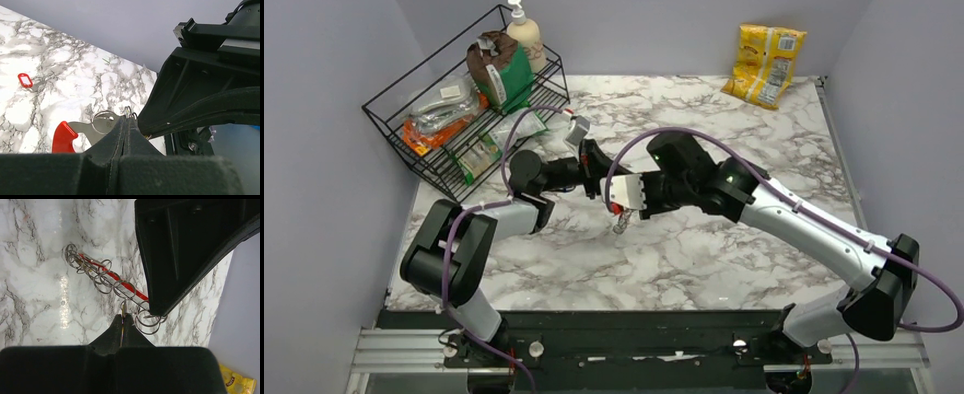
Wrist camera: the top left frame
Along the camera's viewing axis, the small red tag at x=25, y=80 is 43.8 centimeters out.
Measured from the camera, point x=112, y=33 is 71.1 centimeters away.
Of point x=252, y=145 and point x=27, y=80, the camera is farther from point x=252, y=145.
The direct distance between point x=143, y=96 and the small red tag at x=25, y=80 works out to 32.4 centimeters.
